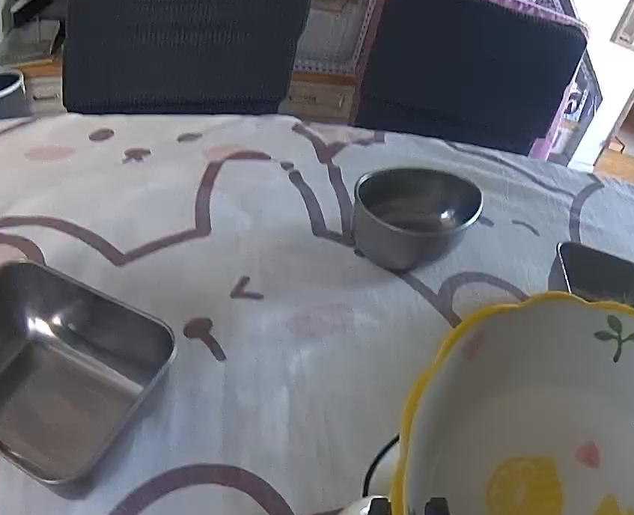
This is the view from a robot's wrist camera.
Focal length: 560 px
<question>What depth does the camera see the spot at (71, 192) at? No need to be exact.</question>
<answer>43 cm</answer>
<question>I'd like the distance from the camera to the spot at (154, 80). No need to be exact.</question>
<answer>86 cm</answer>
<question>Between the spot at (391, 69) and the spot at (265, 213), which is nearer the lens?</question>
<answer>the spot at (265, 213)</answer>
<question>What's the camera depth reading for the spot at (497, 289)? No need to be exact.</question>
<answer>42 cm</answer>
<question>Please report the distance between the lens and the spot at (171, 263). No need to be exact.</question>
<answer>38 cm</answer>
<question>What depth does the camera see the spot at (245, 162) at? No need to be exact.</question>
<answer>50 cm</answer>
